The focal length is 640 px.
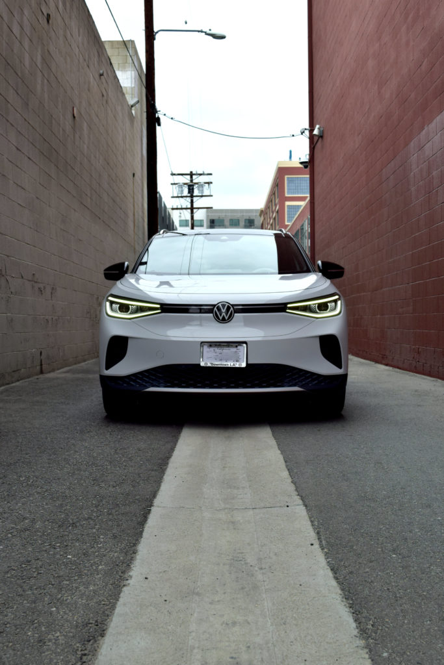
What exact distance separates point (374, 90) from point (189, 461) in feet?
30.2

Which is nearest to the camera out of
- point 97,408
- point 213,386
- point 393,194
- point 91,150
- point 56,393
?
point 213,386

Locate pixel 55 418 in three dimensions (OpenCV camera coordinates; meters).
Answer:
(-1.30, 0.67, 4.98)

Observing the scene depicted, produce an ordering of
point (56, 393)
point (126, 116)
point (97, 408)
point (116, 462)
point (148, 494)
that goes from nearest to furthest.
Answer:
point (148, 494) < point (116, 462) < point (97, 408) < point (56, 393) < point (126, 116)

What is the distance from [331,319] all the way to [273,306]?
1.51ft

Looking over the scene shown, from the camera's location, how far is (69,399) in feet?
19.8

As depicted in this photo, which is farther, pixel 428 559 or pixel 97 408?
pixel 97 408

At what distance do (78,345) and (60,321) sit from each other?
4.21 feet

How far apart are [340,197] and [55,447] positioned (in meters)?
11.7

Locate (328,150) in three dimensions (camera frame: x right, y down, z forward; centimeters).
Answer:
(267, -455, 1597)

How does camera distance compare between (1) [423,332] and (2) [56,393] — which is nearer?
(2) [56,393]

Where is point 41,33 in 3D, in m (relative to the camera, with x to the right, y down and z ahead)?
(-2.45, -4.06, 8.64)

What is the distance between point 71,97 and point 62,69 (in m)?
0.69

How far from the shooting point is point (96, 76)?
41.3 ft

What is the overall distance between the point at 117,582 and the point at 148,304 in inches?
108

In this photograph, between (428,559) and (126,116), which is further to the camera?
(126,116)

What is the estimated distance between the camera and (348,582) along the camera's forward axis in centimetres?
208

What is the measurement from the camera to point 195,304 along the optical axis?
14.9 ft

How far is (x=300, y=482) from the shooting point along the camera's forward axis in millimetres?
3211

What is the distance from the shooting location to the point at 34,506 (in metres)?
2.86

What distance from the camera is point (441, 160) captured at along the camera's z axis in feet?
24.9

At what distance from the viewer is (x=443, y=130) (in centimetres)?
748

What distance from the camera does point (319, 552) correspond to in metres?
2.33
